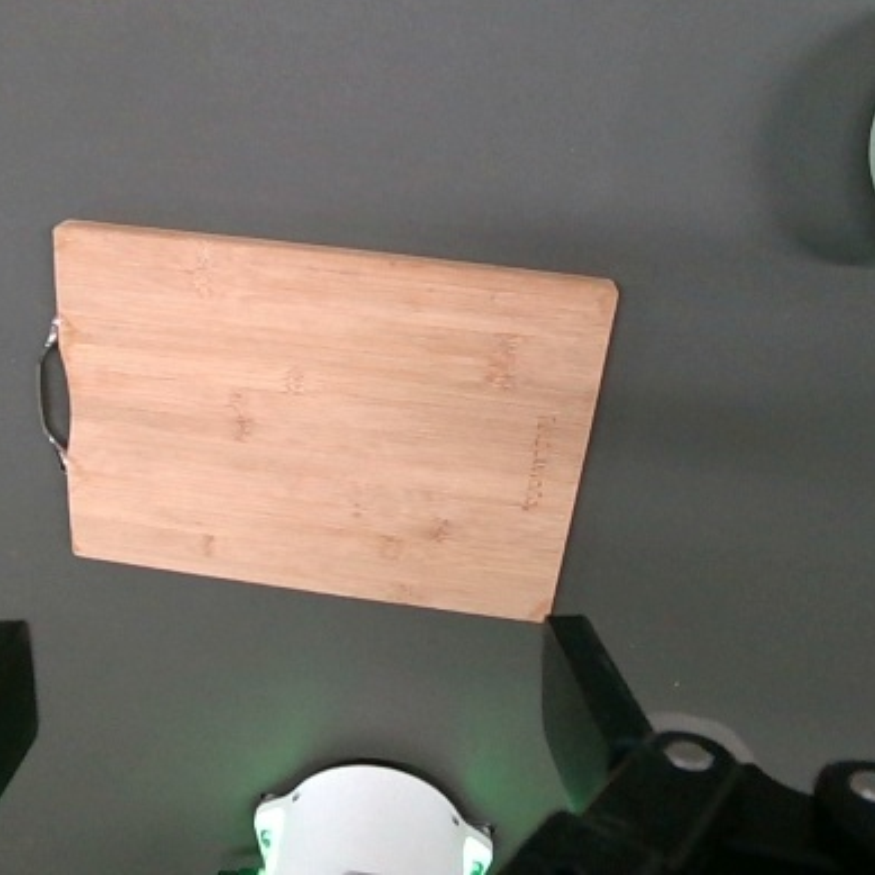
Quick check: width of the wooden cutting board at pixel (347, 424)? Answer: ~33 cm.
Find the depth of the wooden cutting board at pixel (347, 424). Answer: ~54 cm.
